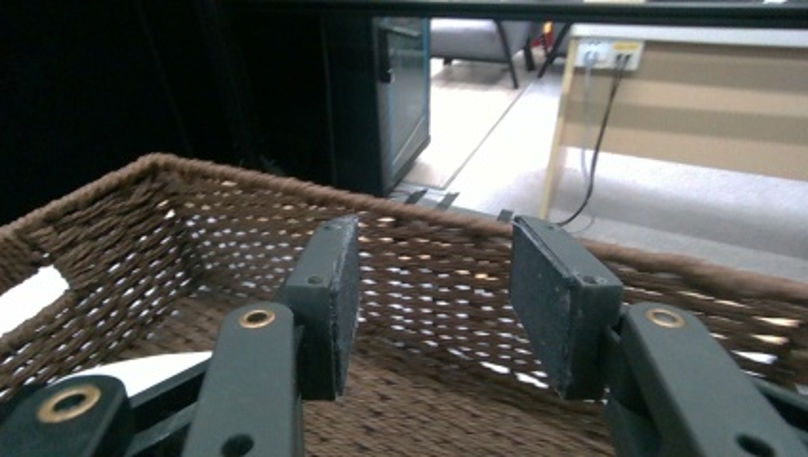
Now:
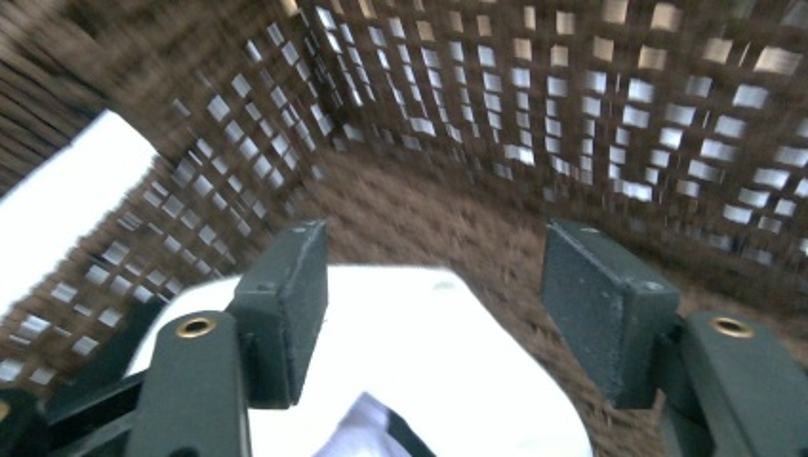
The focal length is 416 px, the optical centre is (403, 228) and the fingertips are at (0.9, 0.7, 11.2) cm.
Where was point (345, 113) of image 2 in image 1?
[197, 274]
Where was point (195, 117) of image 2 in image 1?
[100, 272]
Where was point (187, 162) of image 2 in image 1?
[88, 299]
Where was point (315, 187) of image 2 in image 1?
[170, 319]
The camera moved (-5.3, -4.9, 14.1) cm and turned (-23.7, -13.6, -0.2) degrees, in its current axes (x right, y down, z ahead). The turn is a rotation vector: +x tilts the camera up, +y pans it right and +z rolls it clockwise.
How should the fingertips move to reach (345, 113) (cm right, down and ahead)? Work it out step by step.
Match in image 1: (197, 274)
Lens distortion: small
Without the rotation = (197, 274) rotated by (23.7, 13.6, 0.2) degrees = (305, 100)
Shift in x = 305 - 345 = -40 px
Pixels from centre = 305 - 403 = -98 px
Depth = (focal length * move right - pixels from centre * move ahead) / shift = (416 * (-5.3) - (-98) * 14.1) / (-40) = (-2204.8 - (-1381.8)) / (-40) = -823 / (-40) = 20.6 cm
Right of the camera = (x - centre x) * depth / focal length = (345 - 403) * 20.6 / 416 = -2.9 cm
Down from the camera = (y - centre y) * depth / focal length = (113 - 228) * 20.6 / 416 = -5.7 cm
From the fingertips = (right, down, depth) - fingertips = (-2.9, -5.7, 20.6) - (0.9, 0.7, 11.2) = (-3.8, -6.4, 9.4) cm
Is that point where the fingertips would close? no
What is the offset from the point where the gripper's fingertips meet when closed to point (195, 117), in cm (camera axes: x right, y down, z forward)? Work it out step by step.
Match in image 1: (100, 272)
Lens distortion: small, but the shift is too small to rely on once the turn is undone
Estimated depth ≈ 14.7 cm
Right of the camera = (x - centre x) * depth / focal length = (195 - 403) * 14.7 / 416 = -7.3 cm
Down from the camera = (y - centre y) * depth / focal length = (117 - 228) * 14.7 / 416 = -3.9 cm
From the fingertips = (right, down, depth) - fingertips = (-7.3, -3.9, 14.7) - (0.9, 0.7, 11.2) = (-8.2, -4.6, 3.5) cm
Is that point where the fingertips would close? no
